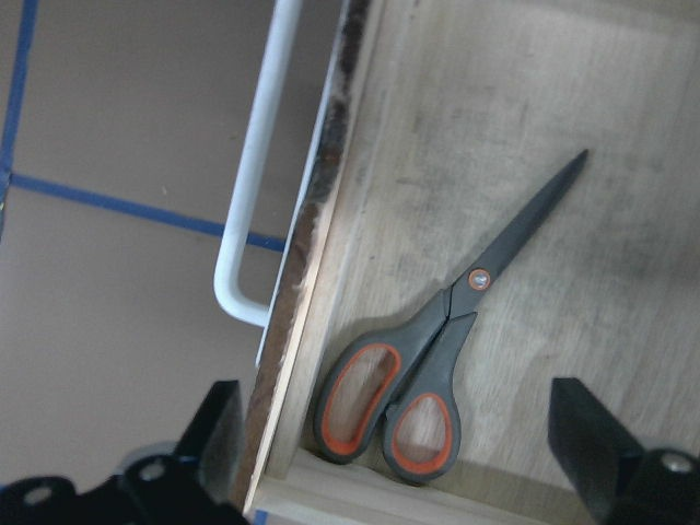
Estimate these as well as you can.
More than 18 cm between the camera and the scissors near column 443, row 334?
Yes.
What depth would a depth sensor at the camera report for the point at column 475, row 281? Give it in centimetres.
25
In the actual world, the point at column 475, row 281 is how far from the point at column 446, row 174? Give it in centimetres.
6
